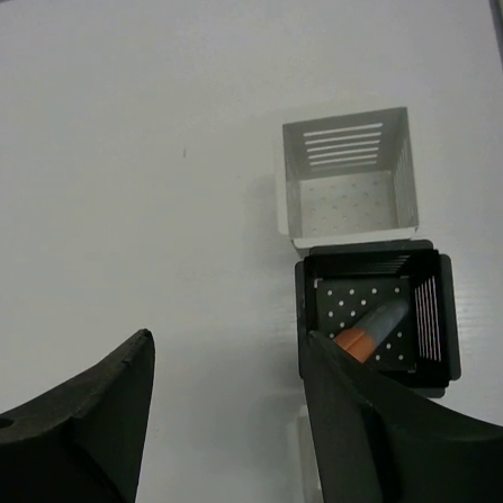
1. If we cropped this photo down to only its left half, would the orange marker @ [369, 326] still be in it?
no
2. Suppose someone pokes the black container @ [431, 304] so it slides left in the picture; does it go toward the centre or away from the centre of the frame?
toward the centre
